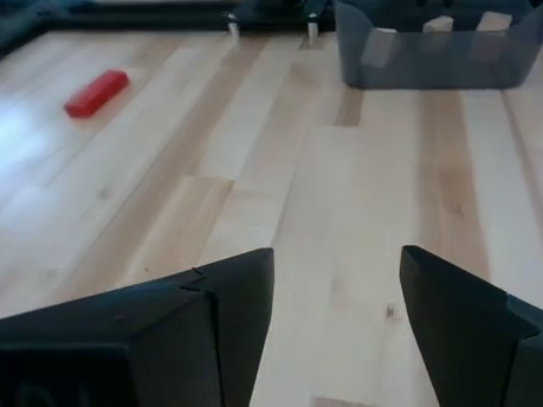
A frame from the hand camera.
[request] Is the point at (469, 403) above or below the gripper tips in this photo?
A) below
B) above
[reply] A
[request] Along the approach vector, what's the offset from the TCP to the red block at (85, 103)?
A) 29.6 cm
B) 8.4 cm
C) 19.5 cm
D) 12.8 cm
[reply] A
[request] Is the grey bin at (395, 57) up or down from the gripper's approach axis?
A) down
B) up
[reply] B
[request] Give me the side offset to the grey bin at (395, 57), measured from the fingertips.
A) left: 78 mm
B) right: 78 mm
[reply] B
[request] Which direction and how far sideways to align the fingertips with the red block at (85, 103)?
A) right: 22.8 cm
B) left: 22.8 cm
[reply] B
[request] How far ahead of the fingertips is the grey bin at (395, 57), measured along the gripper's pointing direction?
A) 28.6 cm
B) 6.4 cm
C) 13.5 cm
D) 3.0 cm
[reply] A
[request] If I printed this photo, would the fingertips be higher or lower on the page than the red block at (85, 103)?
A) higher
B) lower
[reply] B
